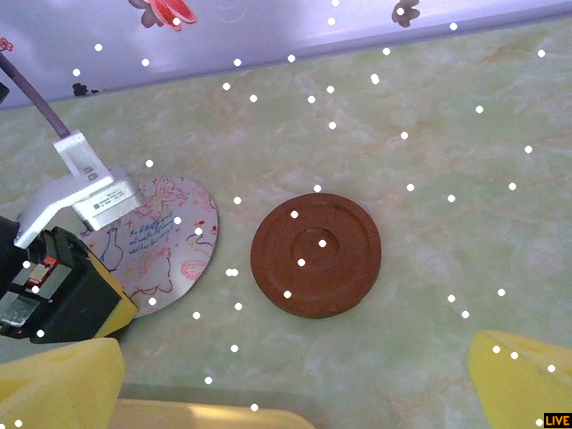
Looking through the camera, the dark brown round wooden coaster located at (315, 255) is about 29 centimetres away.
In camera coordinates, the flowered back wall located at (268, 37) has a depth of 45 centimetres.
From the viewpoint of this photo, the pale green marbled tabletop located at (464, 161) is 31 centimetres away.
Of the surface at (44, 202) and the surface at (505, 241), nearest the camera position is the surface at (44, 202).
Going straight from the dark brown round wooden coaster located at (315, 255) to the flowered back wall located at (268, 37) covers 31 centimetres.
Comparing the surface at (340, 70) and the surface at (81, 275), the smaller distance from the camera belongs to the surface at (81, 275).
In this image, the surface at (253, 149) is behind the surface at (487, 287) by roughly 12 centimetres.
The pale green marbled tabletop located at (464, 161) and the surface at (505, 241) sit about 8 centimetres from each other.
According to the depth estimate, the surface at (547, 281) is 24 centimetres from the camera.
